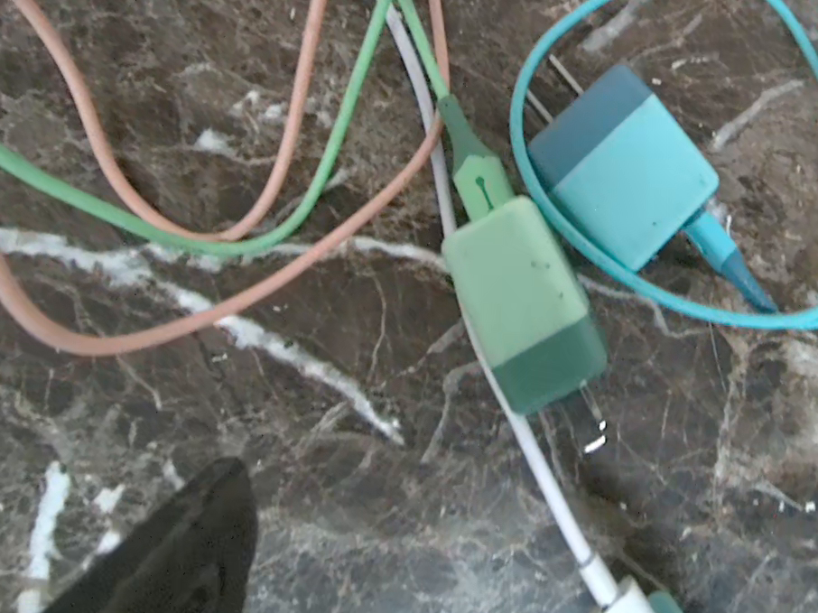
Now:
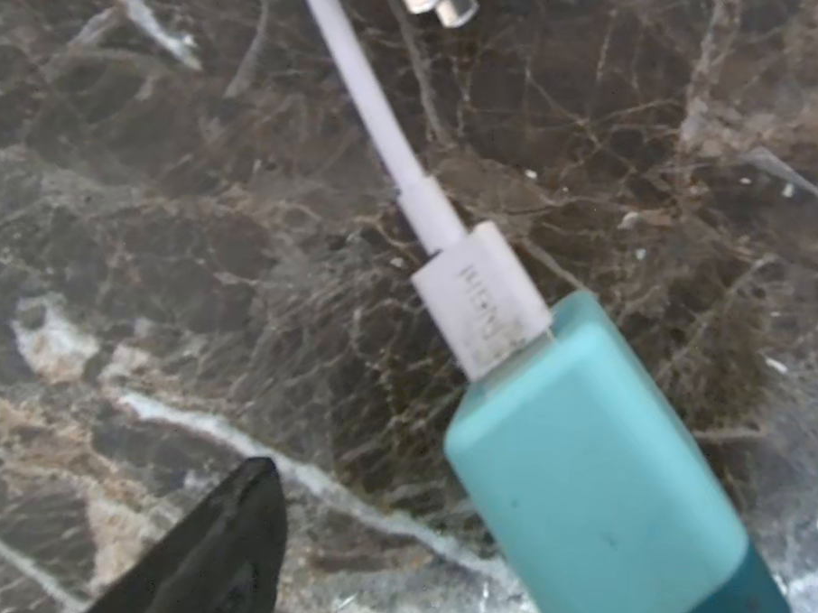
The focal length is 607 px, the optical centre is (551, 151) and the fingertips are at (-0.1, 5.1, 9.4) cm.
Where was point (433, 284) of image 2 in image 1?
out of view
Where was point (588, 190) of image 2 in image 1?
[659, 514]
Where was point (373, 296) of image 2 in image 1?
[522, 602]
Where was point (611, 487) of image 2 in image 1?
out of view
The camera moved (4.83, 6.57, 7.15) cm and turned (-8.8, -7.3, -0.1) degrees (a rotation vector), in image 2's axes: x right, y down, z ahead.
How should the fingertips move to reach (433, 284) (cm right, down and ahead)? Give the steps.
Same point in image 1: out of view, so can't triangulate
Depth by eye ≈ 8.5 cm
Right of the camera ≈ -1.6 cm
Down from the camera ≈ 1.7 cm
From the fingertips = (right, down, depth) − fingertips = (-1.6, 1.7, 8.5) − (-0.1, 5.1, 9.4) = (-1.5, -3.4, -0.9) cm
Between the fingers? no
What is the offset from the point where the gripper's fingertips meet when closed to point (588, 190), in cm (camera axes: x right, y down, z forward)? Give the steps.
Same point in image 1: (659, 514)
Lens distortion: small, but non-square pixels can throw off triangulation
Depth by eye ≈ 11.6 cm
Right of the camera = (x − centre x) × depth ÷ focal length = (588 − 551) × 11.6 ÷ 607 = 0.7 cm
Down from the camera = (y − centre y) × depth ÷ focal length = (190 − 151) × 11.6 ÷ 607 = 0.7 cm
From the fingertips = (right, down, depth) − fingertips = (0.7, 0.7, 11.6) − (-0.1, 5.1, 9.4) = (0.8, -4.4, 2.2) cm
Between the fingers? no
